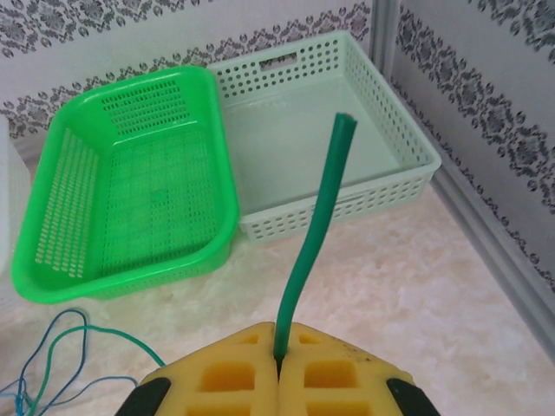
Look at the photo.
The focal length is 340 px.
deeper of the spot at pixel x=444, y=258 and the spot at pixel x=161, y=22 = The spot at pixel x=161, y=22
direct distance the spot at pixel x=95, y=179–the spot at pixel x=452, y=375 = 22.1 inches
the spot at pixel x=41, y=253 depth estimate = 15.9 inches
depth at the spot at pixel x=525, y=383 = 12.9 inches
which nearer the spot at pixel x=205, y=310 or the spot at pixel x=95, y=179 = The spot at pixel x=205, y=310
